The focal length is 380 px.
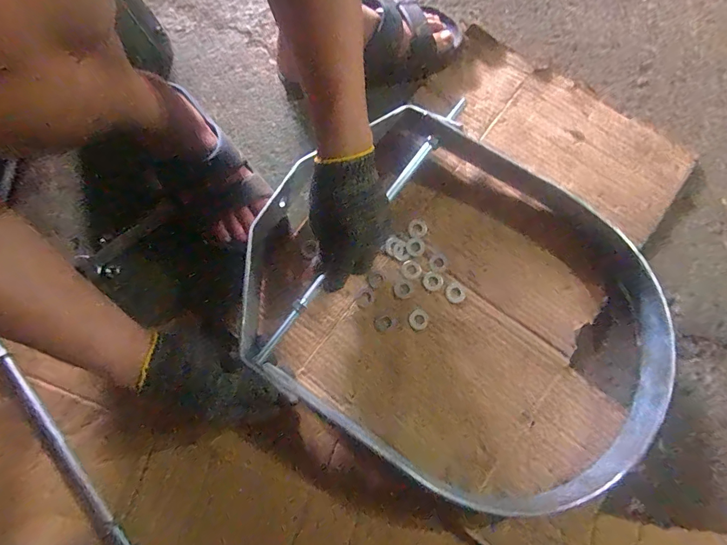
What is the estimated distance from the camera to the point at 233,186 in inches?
19.74

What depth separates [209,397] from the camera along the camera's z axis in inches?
18.61

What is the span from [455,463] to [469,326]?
0.161m

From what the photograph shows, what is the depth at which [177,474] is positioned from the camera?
1.495ft

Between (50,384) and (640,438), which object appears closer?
(640,438)

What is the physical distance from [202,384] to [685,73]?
80.6 centimetres

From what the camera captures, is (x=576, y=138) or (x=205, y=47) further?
(x=205, y=47)

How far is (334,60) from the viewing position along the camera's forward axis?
1.152 feet

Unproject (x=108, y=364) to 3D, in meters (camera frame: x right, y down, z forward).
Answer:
(-0.232, 0.084, 0.349)

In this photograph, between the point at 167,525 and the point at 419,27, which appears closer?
the point at 167,525

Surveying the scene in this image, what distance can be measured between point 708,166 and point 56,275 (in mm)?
773

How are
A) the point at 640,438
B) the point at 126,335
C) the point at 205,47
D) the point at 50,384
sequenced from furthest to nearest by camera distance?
1. the point at 205,47
2. the point at 50,384
3. the point at 640,438
4. the point at 126,335

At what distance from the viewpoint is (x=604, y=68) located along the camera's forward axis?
565mm

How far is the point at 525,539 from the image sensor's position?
43.3 cm

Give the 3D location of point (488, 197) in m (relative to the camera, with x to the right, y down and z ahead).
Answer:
(0.169, -0.101, 0.519)

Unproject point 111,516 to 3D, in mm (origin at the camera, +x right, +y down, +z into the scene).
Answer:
(-288, 279, 439)

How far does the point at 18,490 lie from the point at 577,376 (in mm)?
674

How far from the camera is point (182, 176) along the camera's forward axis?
488 millimetres

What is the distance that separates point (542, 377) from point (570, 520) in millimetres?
160

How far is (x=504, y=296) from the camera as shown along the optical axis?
1.601ft

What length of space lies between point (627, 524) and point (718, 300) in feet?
0.978

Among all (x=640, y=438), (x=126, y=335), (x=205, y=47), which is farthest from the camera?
(x=205, y=47)

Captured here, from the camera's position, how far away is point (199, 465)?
0.459m
